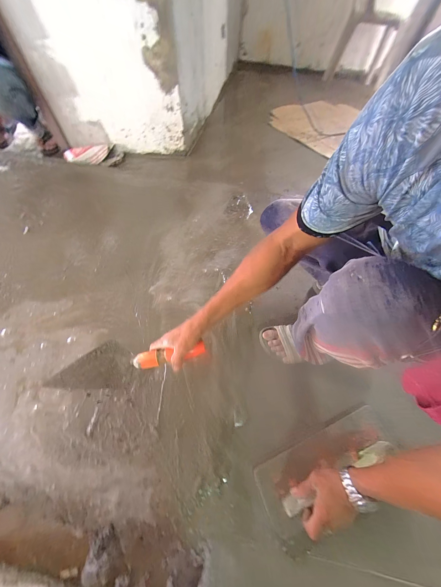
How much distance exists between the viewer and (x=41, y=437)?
46.8 centimetres

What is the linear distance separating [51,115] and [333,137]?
182.8 centimetres

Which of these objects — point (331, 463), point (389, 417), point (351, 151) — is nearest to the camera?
point (351, 151)

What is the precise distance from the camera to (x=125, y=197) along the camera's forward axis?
93.7 centimetres

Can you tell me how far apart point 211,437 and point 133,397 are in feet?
0.698

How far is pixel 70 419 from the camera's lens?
48.7 centimetres

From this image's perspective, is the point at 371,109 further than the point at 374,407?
No

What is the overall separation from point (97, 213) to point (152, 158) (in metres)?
0.538

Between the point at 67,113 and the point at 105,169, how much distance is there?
408 millimetres

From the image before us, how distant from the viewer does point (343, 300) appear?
239mm

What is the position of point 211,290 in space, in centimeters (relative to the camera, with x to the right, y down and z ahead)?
(-3.1, -1.2, 69.9)

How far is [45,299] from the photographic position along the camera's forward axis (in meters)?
0.654

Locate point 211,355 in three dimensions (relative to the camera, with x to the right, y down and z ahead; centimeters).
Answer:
(-2.6, 17.2, 56.2)

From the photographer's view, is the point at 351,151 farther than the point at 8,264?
No

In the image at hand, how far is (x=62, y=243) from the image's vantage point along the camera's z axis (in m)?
0.791

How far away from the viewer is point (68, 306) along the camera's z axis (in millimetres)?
642

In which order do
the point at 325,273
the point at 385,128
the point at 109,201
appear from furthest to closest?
1. the point at 109,201
2. the point at 325,273
3. the point at 385,128

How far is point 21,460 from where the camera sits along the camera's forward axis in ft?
1.464

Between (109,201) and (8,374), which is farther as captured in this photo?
(109,201)

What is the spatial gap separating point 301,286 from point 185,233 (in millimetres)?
494

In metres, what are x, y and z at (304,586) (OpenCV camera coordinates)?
(0.160, 0.558, 0.387)

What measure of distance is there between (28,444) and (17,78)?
1.634 meters

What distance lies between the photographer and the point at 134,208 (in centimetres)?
89.1
